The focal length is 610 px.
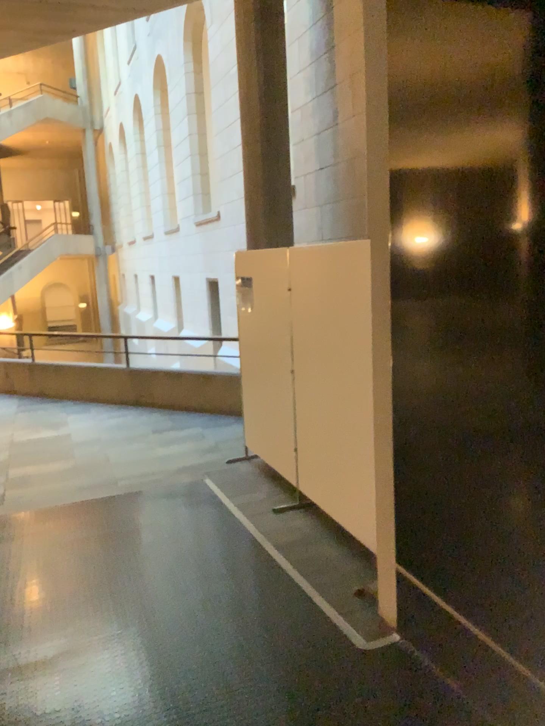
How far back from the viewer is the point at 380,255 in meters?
2.54

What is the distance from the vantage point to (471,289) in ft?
6.64

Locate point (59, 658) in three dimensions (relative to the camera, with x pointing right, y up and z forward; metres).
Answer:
(-0.93, -1.33, 2.65)

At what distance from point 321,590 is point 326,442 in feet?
3.52

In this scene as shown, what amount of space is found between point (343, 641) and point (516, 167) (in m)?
2.04

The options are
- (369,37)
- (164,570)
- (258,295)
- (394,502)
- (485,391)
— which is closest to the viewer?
(485,391)

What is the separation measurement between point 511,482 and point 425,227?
3.11 ft

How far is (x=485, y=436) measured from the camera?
6.64 feet

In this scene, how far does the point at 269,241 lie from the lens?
482cm

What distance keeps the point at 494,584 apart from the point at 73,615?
2.05 meters

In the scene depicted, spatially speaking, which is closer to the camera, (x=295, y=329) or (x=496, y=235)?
(x=496, y=235)

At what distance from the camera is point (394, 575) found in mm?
2734

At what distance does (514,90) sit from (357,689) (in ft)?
7.12

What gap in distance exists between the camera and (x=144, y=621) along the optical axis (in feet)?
9.54

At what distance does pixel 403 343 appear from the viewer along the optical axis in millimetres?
2486

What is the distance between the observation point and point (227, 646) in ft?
8.73

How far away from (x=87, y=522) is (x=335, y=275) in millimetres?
2480

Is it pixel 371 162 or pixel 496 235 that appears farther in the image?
pixel 371 162

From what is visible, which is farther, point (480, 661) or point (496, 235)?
point (480, 661)

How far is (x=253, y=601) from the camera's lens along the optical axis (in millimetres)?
3043

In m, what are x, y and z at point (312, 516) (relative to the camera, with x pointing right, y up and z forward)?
(0.30, -1.17, 4.37)

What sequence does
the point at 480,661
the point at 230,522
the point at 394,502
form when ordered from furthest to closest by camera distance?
the point at 230,522, the point at 394,502, the point at 480,661

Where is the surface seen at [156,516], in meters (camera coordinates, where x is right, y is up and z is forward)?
(-0.83, -1.16, 4.35)
